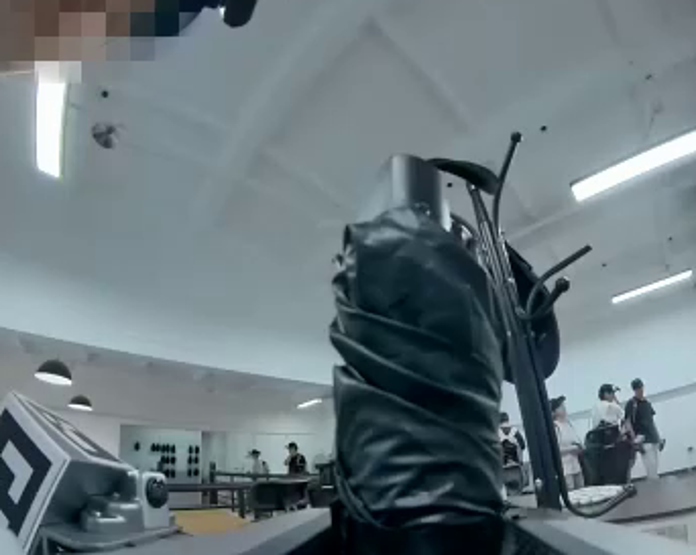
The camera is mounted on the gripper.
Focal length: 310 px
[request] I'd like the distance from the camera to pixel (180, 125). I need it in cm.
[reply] 265.6 centimetres
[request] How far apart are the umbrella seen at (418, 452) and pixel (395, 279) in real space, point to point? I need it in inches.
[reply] 2.1 inches
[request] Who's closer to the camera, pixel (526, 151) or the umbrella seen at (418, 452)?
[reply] the umbrella seen at (418, 452)
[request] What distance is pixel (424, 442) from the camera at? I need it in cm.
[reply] 7.5 centimetres
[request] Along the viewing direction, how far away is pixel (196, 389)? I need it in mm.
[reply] 4996 millimetres
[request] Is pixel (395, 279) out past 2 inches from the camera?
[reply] yes
